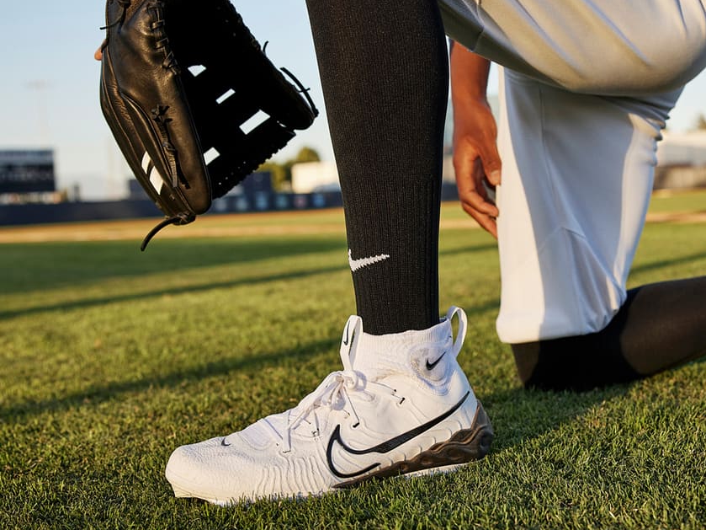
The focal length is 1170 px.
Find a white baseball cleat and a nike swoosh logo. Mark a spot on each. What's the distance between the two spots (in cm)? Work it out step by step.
White baseball cleat: at (350, 423), depth ≈ 103.5 cm
Nike swoosh logo: at (384, 444), depth ≈ 103.5 cm
Gap across the image ≈ 3.5 cm
Depth gap = 103.5 - 103.5 = 0.0 cm
Total distance = √(gap across the image² + depth gap²) = √(3.5² + 0.0²) = 3.5 cm
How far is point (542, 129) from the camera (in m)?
1.318
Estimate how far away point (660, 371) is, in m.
1.384
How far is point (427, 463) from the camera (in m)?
1.052
